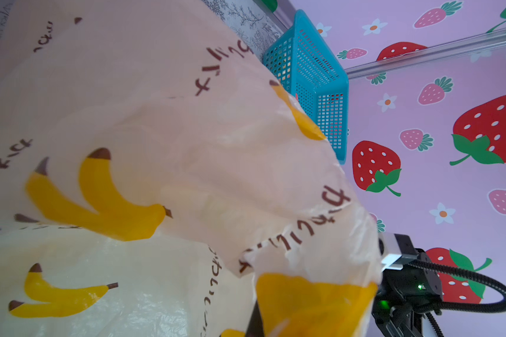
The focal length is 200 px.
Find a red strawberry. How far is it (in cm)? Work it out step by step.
Position in the image: (494, 130)
Edge pixels: (493, 100), (495, 163)
Span in the image = √((495 - 493)² + (163 - 100)²) = 63 px
Physical span ≈ 17.1 cm
Distance = focal length × physical span / span in the image = 200 × 17.1 / 63 = 54.3 cm
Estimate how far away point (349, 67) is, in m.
0.772
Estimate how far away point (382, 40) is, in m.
0.610
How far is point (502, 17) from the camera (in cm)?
50.6
